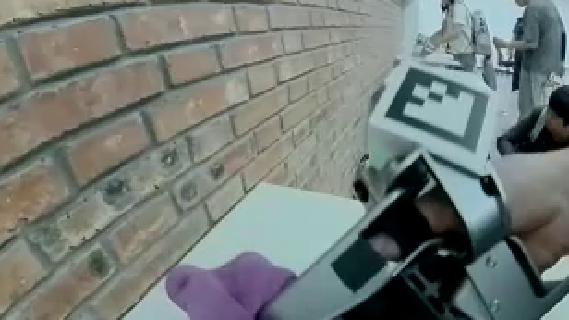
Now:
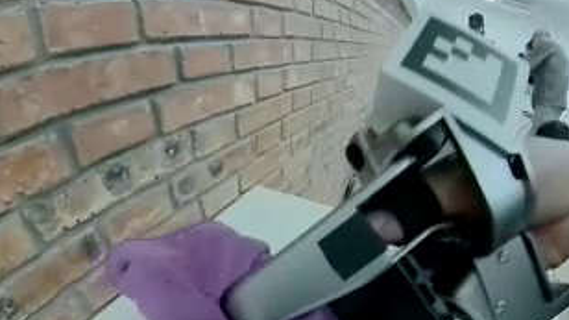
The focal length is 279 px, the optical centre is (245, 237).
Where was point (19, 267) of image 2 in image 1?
[31, 289]
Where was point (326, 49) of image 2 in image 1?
[317, 36]
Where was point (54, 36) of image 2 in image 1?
[36, 62]
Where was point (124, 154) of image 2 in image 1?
[122, 168]
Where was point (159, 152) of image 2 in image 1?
[157, 162]
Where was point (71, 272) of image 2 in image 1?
[82, 290]
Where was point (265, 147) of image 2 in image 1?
[265, 142]
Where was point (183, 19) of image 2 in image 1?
[164, 26]
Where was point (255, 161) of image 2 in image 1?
[257, 159]
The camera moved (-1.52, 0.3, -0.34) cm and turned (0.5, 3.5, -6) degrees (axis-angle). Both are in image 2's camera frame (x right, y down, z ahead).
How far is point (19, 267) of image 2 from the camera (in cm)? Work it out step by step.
In image 1: (31, 289)
Lens distortion: too large to triangulate
Depth by eye ≈ 24.3 cm
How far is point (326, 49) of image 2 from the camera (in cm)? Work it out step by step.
In image 1: (317, 36)
Lens distortion: too large to triangulate
Depth by eye ≈ 72.5 cm
